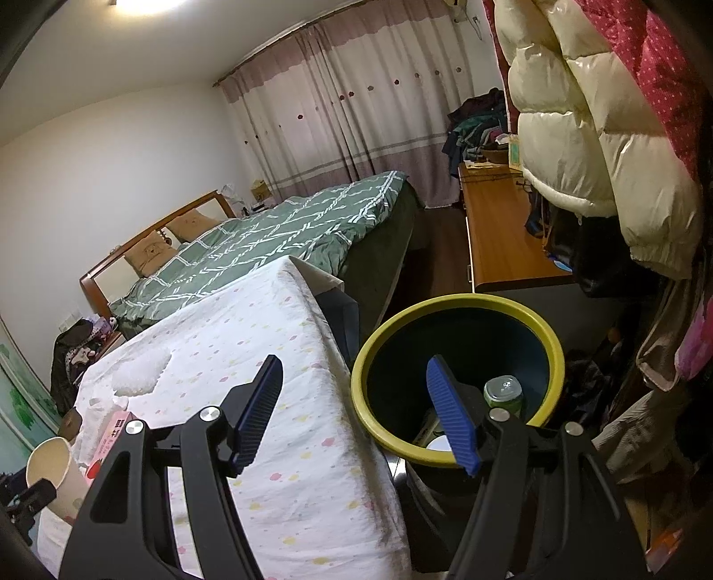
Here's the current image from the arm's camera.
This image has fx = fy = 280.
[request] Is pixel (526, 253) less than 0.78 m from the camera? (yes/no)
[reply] yes
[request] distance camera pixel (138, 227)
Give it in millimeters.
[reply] From where the picture was taken, pixel (138, 227) is about 2001 mm away.
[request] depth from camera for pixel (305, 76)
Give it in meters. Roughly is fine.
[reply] Looking through the camera, pixel (305, 76) is about 2.37 m away.
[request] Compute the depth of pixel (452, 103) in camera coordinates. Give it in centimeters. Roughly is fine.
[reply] From the viewpoint of this photo, pixel (452, 103) is 219 cm away.
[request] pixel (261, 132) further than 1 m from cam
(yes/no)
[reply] yes
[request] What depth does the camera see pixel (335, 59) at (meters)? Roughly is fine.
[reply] Pixel (335, 59) sits 2.17 m from the camera.
